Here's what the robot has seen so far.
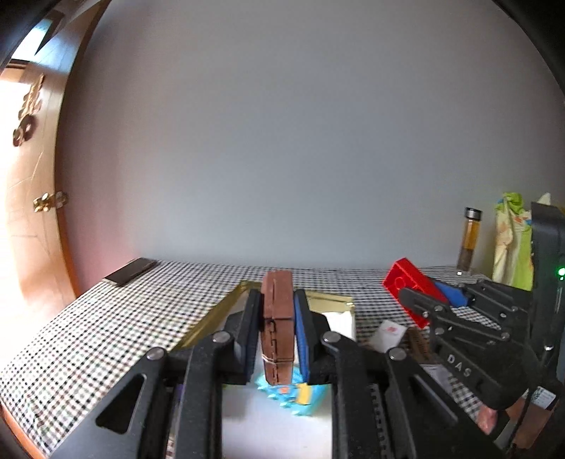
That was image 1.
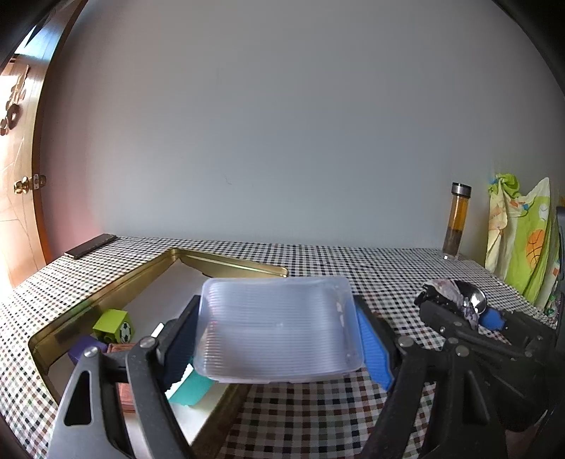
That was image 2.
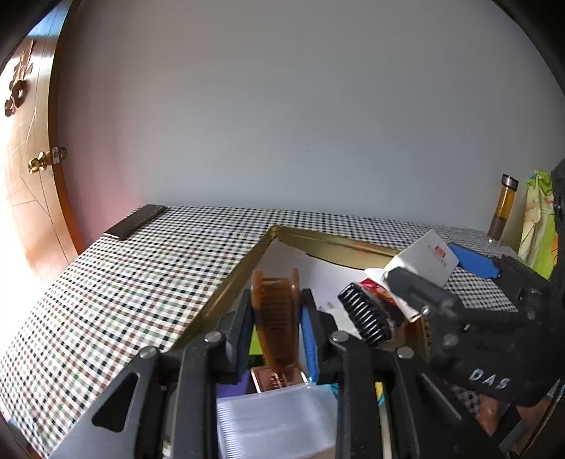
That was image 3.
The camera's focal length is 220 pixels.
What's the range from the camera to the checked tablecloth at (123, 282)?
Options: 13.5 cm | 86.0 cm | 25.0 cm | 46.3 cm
25.0 cm

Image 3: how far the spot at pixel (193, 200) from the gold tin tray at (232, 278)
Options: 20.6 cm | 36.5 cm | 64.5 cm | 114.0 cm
36.5 cm

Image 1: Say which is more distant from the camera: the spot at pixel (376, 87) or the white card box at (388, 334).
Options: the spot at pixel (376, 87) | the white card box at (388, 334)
the spot at pixel (376, 87)

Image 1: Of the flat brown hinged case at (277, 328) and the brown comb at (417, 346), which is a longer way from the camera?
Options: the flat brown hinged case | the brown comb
the brown comb

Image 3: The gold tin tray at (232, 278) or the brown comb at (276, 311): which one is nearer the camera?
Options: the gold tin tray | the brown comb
the brown comb

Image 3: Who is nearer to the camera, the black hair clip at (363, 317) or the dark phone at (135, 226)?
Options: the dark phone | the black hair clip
the black hair clip

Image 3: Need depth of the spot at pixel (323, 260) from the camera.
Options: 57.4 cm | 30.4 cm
30.4 cm

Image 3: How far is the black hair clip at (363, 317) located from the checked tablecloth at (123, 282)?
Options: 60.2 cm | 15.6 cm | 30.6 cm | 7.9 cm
30.6 cm

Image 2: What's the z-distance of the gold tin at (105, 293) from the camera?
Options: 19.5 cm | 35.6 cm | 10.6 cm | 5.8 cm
19.5 cm

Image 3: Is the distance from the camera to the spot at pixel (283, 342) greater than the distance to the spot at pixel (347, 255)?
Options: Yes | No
No

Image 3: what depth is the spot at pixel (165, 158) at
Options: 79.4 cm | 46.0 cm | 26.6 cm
46.0 cm

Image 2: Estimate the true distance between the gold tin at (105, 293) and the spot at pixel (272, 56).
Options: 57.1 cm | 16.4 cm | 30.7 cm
57.1 cm

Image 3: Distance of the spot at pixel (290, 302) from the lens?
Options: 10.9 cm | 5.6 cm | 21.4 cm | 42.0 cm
10.9 cm

